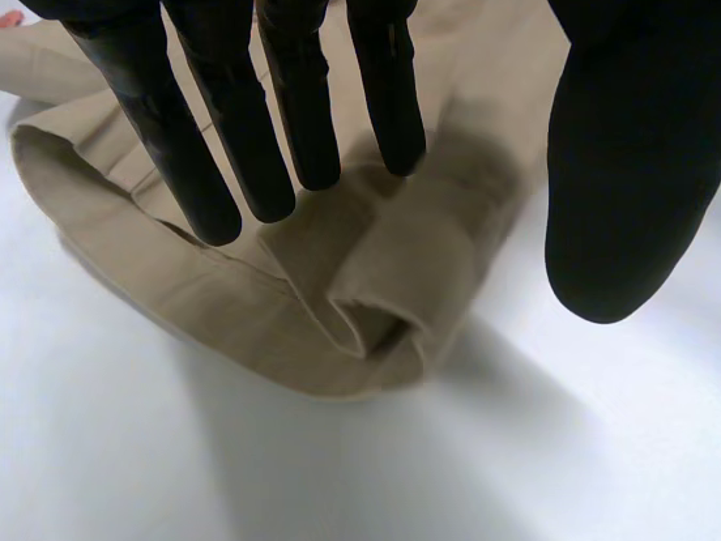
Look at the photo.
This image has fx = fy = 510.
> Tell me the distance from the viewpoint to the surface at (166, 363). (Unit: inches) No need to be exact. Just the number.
8
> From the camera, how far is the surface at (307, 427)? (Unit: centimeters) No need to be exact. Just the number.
17
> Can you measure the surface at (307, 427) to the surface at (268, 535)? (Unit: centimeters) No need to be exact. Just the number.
3
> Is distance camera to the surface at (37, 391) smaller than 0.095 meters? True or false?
False.
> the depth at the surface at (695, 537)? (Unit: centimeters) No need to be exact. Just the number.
13
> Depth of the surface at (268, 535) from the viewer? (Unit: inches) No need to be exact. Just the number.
6
